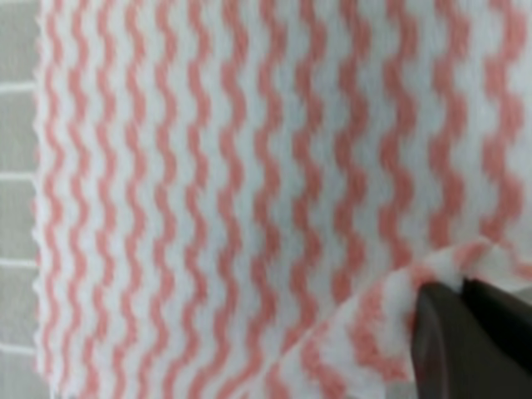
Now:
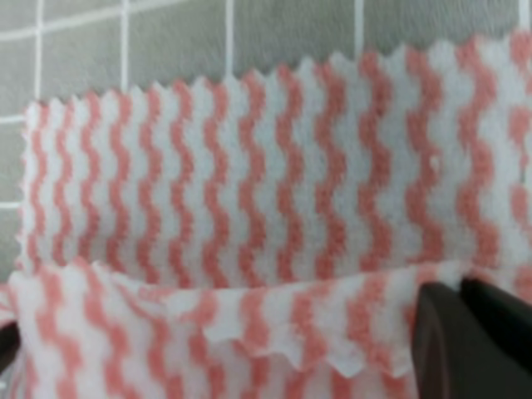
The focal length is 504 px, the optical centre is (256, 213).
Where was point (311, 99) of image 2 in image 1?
out of view
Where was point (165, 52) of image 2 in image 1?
out of view
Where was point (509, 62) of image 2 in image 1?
out of view
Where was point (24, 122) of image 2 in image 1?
out of view
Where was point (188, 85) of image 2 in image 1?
out of view
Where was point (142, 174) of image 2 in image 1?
out of view
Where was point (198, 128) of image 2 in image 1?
out of view
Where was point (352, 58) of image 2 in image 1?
out of view
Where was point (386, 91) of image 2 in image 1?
out of view
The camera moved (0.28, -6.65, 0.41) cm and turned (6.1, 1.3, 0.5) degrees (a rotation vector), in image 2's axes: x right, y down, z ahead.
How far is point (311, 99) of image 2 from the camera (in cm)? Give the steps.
In image 1: out of view, so can't triangulate
Depth ≈ 17.2 cm
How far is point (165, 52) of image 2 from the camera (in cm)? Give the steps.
In image 1: out of view, so can't triangulate
Depth ≈ 19.9 cm
